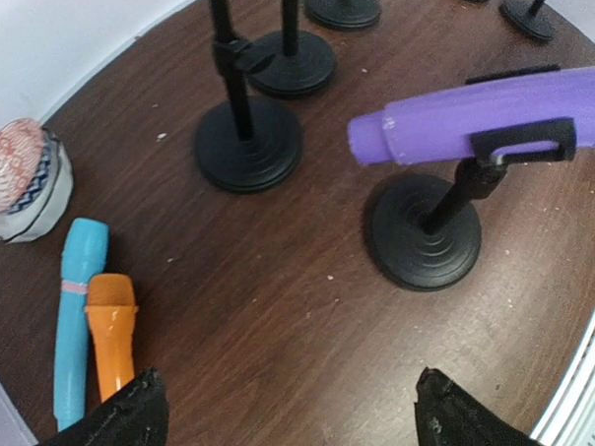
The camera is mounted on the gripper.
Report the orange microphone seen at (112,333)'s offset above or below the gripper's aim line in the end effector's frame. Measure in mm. Go 102mm down.
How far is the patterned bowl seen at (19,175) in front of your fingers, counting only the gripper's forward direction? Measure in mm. 216mm more.
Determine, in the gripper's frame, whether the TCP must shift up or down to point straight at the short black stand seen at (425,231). Shift down.
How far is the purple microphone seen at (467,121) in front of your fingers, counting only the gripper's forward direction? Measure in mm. 58mm more.
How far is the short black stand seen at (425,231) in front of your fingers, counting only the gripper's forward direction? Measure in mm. 198mm more.
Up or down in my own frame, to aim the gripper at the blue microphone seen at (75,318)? It's down in the gripper's frame.
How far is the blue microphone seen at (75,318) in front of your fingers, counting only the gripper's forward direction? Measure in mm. 130mm more.
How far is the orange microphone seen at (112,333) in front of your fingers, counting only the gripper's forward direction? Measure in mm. 119mm more.
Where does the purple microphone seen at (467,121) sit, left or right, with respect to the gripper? Right, as far as I can tell.
